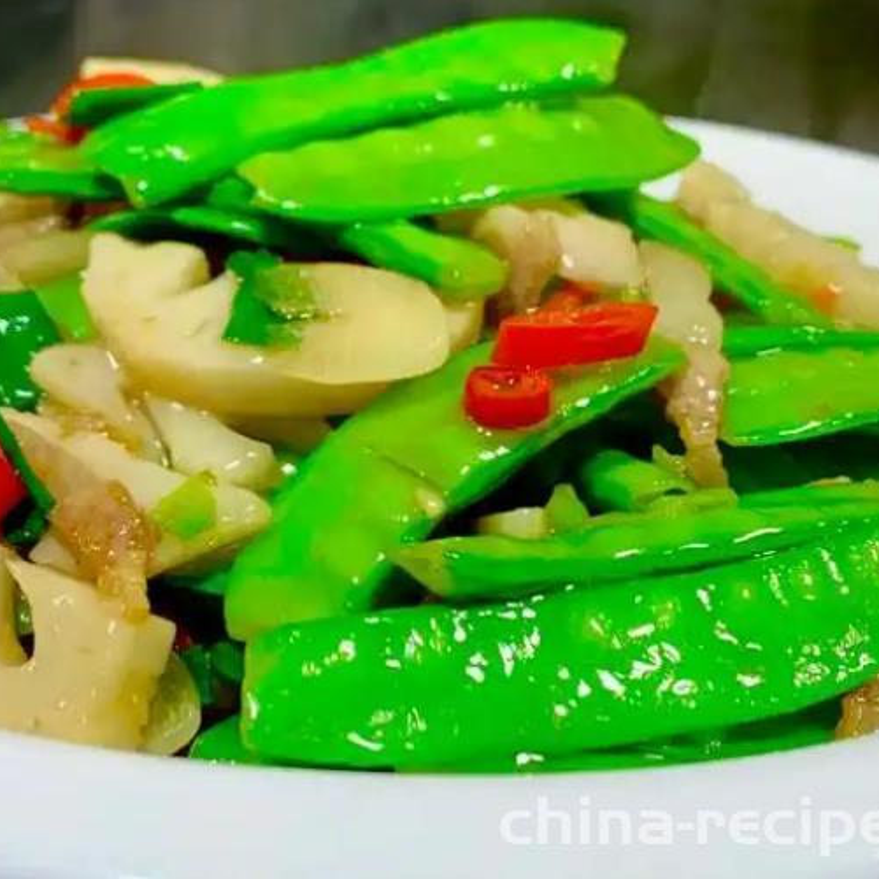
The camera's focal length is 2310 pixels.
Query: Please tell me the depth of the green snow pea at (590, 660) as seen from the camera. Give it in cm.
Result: Measured from the camera, the green snow pea at (590, 660) is 22.6cm away.
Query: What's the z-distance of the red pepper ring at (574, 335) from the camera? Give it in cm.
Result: The z-distance from the camera to the red pepper ring at (574, 335) is 25.0cm.
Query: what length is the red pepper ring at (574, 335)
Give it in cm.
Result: The object referred to as the red pepper ring at (574, 335) is roughly 1.8cm long.
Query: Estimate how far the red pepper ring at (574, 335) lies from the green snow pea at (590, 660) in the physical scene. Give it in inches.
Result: distance from the green snow pea at (590, 660) to the red pepper ring at (574, 335) is roughly 1.6in
